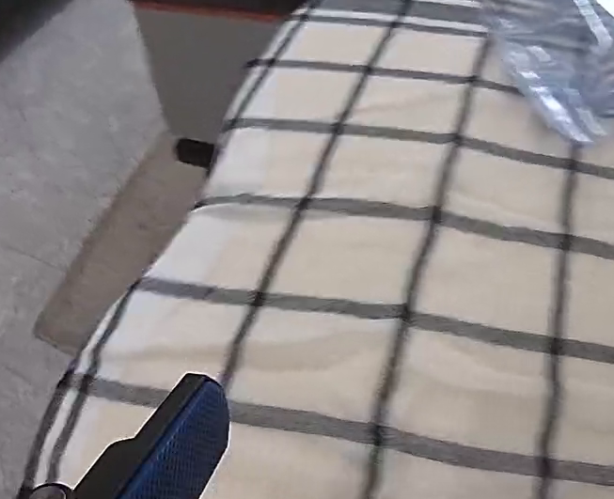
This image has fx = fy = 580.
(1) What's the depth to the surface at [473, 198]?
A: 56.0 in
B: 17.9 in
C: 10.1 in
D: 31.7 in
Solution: C
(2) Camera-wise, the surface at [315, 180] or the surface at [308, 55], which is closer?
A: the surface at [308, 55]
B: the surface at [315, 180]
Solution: B
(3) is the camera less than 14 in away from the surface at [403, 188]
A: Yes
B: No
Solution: A
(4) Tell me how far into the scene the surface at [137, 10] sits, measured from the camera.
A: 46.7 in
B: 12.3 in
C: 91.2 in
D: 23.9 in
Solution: D
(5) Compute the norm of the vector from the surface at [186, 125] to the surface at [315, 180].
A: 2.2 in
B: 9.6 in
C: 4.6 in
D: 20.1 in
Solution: D
